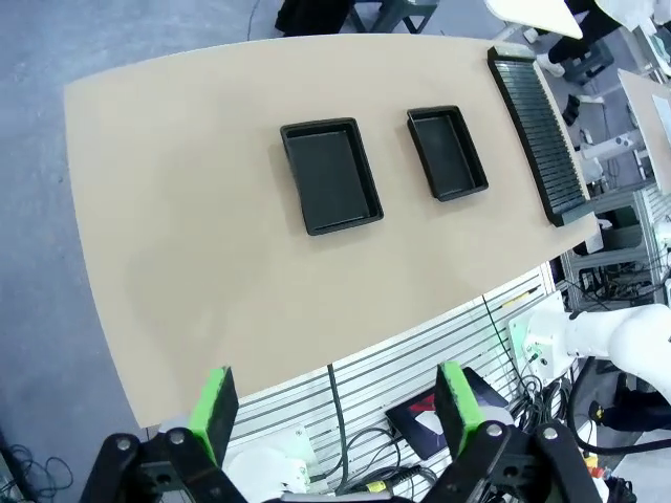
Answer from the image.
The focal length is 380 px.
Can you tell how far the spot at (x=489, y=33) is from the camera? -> ~216.4 cm
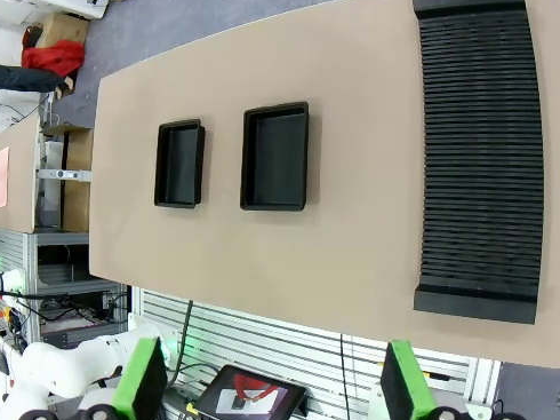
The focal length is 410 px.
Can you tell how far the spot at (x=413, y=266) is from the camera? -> ~60.5 cm
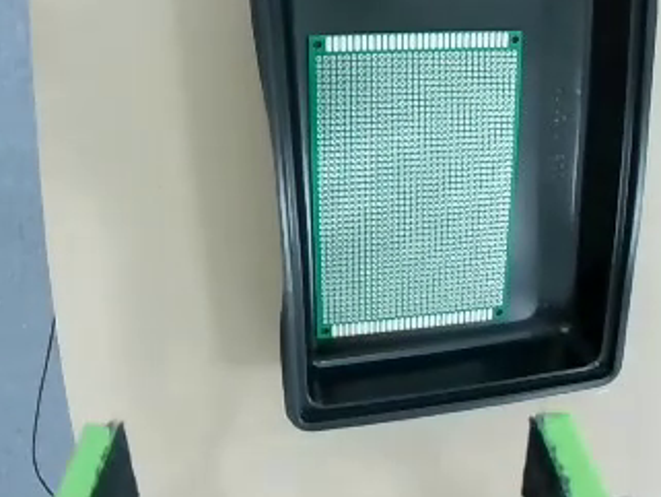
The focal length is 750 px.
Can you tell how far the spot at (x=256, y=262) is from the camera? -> ~28.4 cm
